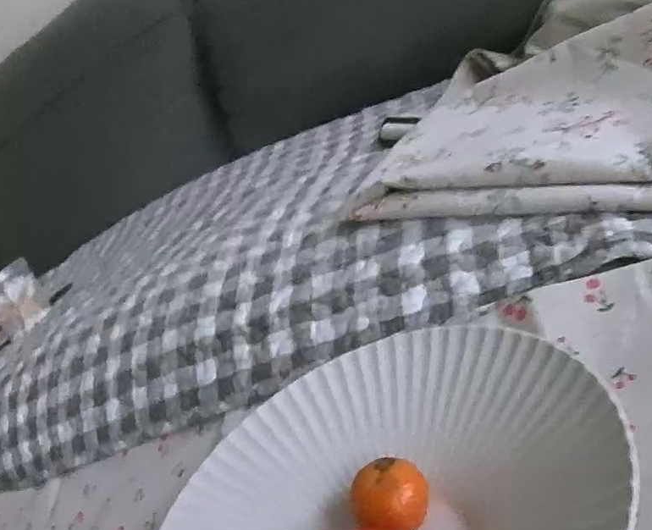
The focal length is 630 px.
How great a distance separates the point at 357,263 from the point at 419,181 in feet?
0.211

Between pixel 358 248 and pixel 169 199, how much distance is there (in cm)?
54.0

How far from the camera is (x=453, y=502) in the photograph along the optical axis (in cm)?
24.7

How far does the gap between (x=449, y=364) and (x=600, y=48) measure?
31.1cm

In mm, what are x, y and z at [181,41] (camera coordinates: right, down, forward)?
(-234, -356, 939)

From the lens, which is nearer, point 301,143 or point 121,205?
point 301,143

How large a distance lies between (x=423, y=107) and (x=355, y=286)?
0.362 meters

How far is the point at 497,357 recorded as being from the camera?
266 mm

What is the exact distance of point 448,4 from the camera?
737mm

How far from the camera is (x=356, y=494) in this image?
248 millimetres

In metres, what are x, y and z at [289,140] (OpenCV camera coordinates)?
(-0.052, -0.167, 0.835)

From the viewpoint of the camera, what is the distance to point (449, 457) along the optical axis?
26.1 centimetres

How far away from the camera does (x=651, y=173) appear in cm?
31.8

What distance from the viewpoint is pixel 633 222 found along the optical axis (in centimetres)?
30.7

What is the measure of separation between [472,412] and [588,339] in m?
0.071

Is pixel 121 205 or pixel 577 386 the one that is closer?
pixel 577 386

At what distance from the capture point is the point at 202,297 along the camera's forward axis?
0.461 m

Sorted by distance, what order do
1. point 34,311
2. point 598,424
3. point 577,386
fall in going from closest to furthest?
point 598,424 < point 577,386 < point 34,311

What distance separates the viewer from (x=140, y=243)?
0.767 m

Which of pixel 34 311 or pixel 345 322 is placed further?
pixel 34 311

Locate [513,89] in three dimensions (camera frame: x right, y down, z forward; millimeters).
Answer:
(148, -152, 500)

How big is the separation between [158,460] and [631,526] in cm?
33.0

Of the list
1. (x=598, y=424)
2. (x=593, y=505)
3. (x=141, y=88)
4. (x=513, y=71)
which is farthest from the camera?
(x=141, y=88)
